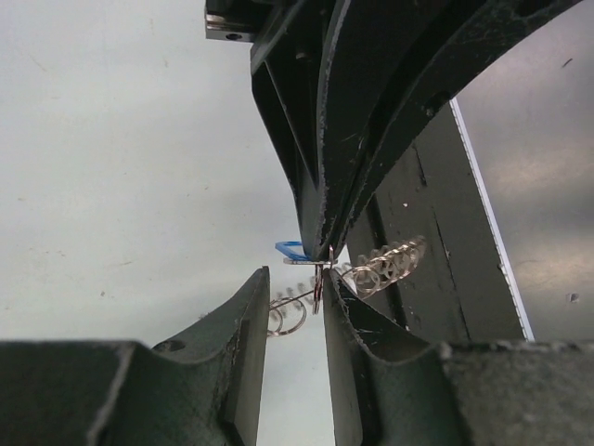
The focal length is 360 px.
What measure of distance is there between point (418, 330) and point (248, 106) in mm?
304

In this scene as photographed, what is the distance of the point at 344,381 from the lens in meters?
0.08

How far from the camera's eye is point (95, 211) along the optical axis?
37.4 cm

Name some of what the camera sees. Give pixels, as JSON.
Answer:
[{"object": "blue-headed key", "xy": [291, 248]}]

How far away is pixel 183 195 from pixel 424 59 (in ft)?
1.09

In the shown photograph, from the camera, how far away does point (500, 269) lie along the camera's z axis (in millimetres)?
381

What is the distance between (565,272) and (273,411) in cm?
34.0

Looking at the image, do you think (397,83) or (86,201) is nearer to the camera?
(397,83)

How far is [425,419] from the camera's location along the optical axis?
3.9 centimetres

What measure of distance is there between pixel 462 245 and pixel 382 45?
1.109 feet

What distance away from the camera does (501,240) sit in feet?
1.28

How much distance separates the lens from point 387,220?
0.39m

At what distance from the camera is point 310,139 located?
12.5cm

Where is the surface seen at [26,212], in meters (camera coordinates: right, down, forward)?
(-0.282, -0.014, 0.370)

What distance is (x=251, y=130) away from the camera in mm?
408

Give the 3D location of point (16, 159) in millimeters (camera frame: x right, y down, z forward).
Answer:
(-303, -71, 382)

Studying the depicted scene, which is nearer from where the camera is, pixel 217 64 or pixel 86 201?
pixel 86 201
